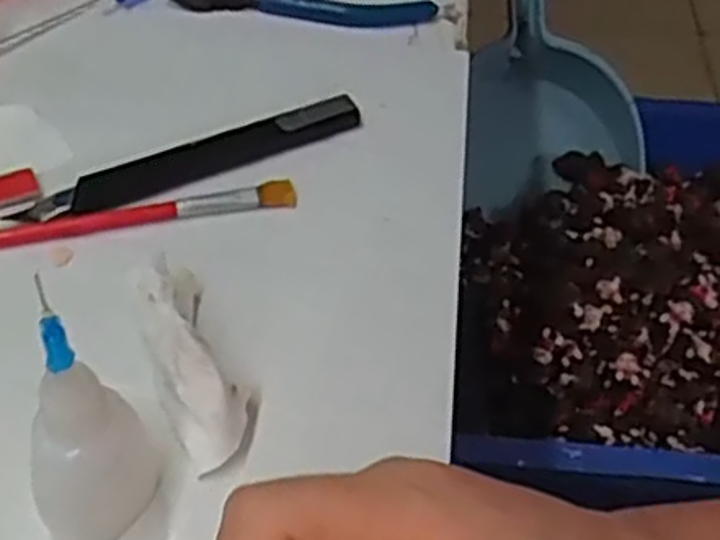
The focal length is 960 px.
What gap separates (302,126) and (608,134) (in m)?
0.534

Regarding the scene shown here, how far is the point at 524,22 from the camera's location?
80.4cm

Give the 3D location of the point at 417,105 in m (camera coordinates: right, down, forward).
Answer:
(0.024, -0.070, 0.407)

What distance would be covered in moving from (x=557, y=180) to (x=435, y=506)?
67.8 cm

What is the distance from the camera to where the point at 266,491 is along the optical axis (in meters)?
0.206

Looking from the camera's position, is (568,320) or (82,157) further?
(568,320)

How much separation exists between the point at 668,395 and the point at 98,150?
1.598ft

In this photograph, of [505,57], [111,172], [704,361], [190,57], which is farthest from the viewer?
[505,57]

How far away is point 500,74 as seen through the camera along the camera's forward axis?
0.850 meters

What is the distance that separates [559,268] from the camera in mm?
763

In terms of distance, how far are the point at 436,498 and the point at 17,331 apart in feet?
0.564

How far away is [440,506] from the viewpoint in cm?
20.9

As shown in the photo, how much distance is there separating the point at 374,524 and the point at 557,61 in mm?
681

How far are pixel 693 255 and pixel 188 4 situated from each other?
0.507 m

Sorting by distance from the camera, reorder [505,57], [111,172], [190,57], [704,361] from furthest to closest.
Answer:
[505,57], [704,361], [190,57], [111,172]

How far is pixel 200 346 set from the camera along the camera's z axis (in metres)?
0.279

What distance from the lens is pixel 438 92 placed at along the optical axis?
41.7 centimetres

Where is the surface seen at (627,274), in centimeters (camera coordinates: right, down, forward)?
(20.8, 0.4, 76.0)

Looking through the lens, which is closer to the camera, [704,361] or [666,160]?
[704,361]

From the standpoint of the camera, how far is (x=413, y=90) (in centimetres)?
41.2

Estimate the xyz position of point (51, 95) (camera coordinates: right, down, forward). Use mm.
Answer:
(-131, -74, 398)

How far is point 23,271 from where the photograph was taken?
332mm

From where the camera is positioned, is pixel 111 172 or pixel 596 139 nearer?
pixel 111 172
